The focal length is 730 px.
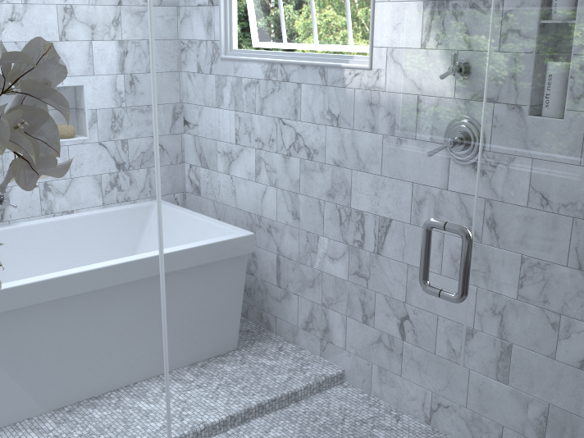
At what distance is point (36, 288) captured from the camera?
154 inches

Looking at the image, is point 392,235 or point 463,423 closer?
point 463,423

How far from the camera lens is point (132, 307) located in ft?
13.2

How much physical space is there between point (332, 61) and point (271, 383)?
2.11m

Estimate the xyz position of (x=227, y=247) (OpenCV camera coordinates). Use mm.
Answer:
(-382, 168, 4296)

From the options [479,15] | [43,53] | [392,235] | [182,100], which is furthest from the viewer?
[182,100]

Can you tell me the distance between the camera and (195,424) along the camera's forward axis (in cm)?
351

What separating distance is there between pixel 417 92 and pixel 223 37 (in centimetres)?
153

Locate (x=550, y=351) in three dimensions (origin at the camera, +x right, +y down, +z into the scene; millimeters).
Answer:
(1439, 738, 4061)

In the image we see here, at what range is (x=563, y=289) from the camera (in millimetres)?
4137

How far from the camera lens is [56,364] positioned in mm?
3815

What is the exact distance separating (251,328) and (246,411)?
85 cm

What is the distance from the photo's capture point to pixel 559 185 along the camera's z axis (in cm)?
426

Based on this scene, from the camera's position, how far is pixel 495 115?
433 cm

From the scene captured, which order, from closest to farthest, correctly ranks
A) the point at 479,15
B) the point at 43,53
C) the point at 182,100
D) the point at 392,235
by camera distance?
the point at 43,53 < the point at 392,235 < the point at 479,15 < the point at 182,100

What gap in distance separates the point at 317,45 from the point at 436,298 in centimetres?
197

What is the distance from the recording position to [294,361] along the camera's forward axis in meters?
4.05

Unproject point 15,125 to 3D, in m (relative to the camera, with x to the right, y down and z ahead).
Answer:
(-0.19, -0.06, 0.49)

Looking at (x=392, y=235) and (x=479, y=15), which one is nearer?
(x=392, y=235)

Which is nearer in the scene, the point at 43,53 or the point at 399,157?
the point at 43,53

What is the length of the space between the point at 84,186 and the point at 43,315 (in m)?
1.22

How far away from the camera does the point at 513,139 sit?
4.29 metres

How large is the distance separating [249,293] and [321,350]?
0.66m
